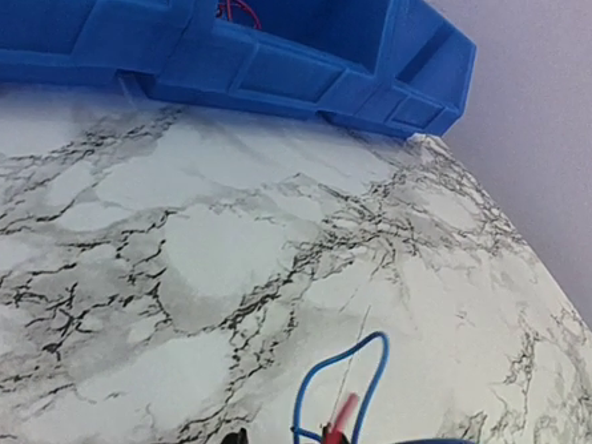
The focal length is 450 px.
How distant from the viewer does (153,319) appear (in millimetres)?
137

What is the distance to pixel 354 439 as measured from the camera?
0.488 feet

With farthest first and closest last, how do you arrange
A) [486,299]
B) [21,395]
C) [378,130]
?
[378,130]
[486,299]
[21,395]

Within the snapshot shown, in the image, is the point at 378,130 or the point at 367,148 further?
the point at 378,130

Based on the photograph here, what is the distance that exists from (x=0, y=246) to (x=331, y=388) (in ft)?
0.413

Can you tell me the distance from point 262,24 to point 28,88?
212 millimetres

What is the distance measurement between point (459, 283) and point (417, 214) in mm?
60

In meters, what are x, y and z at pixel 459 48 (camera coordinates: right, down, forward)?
(0.153, -0.161, 0.379)

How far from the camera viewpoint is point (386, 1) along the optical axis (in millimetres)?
262

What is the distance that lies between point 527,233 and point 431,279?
30.5 centimetres

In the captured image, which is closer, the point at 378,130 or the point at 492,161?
the point at 378,130

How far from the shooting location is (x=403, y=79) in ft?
1.378

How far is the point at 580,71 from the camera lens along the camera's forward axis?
1.439ft

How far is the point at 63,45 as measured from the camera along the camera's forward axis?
0.145m

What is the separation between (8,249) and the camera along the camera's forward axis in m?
0.119

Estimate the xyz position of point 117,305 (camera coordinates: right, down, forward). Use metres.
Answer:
(-0.056, 0.026, 0.133)

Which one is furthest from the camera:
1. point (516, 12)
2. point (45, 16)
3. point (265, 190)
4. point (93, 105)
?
point (516, 12)

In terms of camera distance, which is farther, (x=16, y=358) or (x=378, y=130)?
(x=378, y=130)

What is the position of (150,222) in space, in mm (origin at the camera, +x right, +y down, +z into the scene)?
(-55, 0, 163)

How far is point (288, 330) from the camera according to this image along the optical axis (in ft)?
0.553

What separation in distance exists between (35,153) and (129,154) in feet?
0.139

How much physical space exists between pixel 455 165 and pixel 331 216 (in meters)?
0.280

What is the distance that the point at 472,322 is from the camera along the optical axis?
0.850ft
